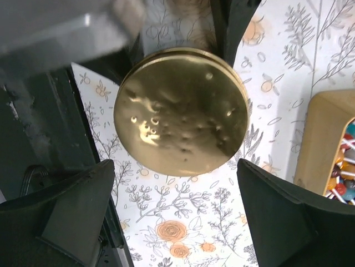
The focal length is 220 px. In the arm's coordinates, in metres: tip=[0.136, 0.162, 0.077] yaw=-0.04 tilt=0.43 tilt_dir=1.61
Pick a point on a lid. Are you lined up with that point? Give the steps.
Lid: at (182, 111)
Spot straight below the gripper: (175, 163)
Error right in the image ≈ 0.003 m
Error up in the image ≈ 0.038 m
Image right, in the arm's axes = (cos(yaw), sin(yaw)) = (cos(-0.04), sin(-0.04)) = (0.999, -0.040)
Image up, in the arm's axes = (-sin(yaw), cos(yaw)) = (0.040, 0.999)
Move = error right × image right + error up × image up = 0.003 × (0.999, -0.040) + 0.038 × (0.040, 0.999) = (0.005, 0.038) m
New position = tip + move = (0.136, 0.162) + (0.005, 0.038) = (0.141, 0.200) m
Distance to move = √(0.005² + 0.038²) = 0.038 m
Lined up (within 0.02 m)? 0.038 ≥ 0.02, so no
